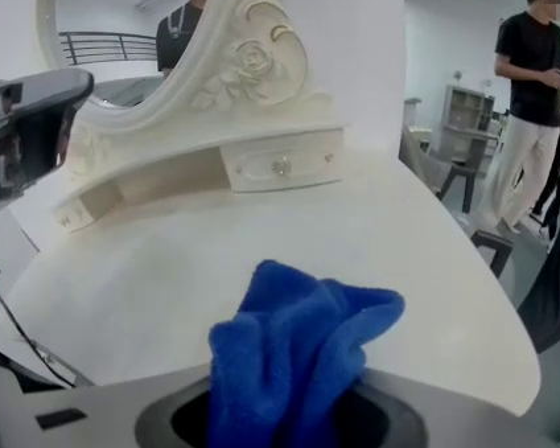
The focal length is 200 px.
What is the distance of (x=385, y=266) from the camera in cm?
15.7

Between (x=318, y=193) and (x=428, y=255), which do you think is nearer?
(x=428, y=255)

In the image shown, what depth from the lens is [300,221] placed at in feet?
0.754

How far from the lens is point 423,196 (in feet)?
0.785

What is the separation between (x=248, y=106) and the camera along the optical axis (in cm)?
34.6

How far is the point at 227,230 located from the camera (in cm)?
24.0

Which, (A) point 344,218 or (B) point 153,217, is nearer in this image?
(A) point 344,218

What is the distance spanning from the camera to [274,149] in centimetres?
26.8

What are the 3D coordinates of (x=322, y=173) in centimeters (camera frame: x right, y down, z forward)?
(6.1, -7.3, 28.4)

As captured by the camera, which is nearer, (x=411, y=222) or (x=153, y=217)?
(x=411, y=222)

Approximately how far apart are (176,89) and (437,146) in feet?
11.389

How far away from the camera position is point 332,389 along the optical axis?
2.27 inches

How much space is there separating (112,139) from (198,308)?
1.594 feet

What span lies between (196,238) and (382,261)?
21.1 centimetres

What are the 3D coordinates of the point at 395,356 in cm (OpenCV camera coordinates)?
(7.4, 8.0, 9.7)

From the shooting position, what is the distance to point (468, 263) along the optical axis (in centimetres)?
14.0

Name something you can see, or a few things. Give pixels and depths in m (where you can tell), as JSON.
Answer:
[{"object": "tabletop", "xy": [192, 259], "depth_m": 0.207}, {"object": "cloth", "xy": [296, 331]}, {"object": "small drawer", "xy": [279, 165], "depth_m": 0.277}]

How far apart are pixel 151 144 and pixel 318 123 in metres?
0.367
